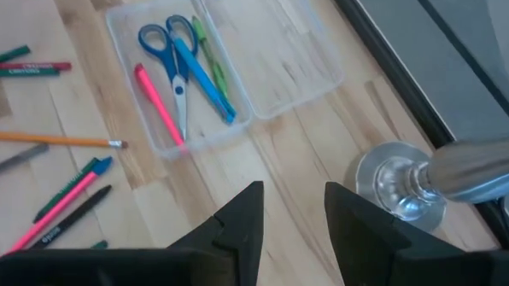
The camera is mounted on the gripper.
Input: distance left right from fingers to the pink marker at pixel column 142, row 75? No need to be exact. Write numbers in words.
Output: One hundred seventy-five millimetres to the left.
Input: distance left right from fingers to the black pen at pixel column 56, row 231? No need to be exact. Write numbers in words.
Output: Two hundred thirty-six millimetres to the left.
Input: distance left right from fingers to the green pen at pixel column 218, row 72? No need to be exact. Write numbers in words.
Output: Eighty-two millimetres to the left.
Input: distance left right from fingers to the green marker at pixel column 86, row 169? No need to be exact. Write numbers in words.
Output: Two hundred twenty-one millimetres to the left.
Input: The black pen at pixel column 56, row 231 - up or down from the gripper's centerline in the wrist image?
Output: Down.
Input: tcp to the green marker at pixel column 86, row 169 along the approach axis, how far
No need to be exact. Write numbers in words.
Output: One hundred ninety-one millimetres.
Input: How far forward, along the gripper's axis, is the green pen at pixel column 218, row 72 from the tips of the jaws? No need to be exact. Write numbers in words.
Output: Two hundred ninety-eight millimetres.
